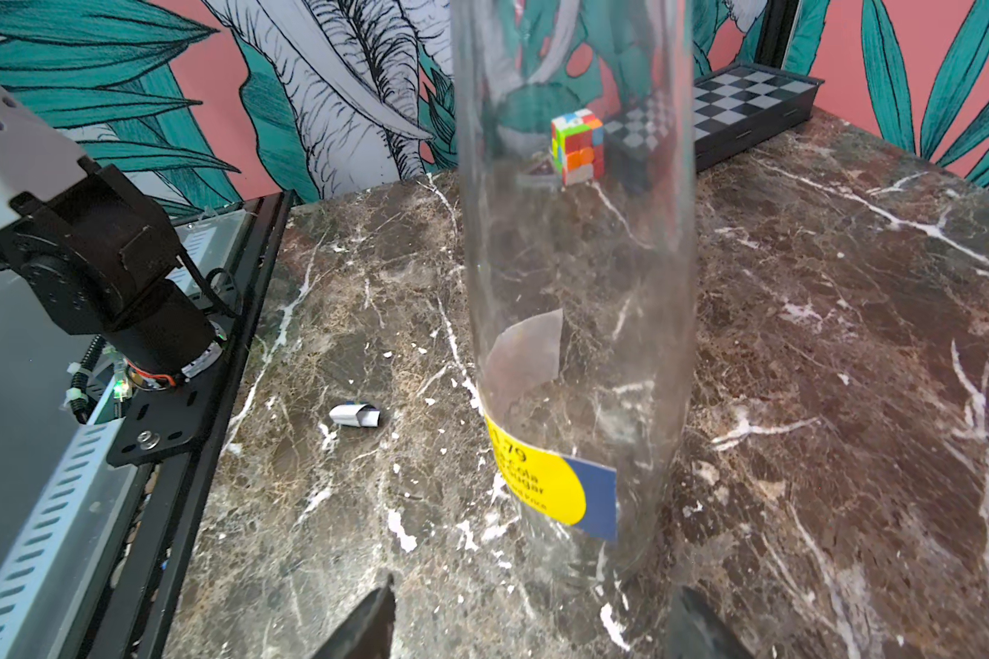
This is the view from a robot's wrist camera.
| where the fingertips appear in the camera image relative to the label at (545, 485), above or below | below |
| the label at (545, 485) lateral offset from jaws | 0.6 cm right |
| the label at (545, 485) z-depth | 14.6 cm |
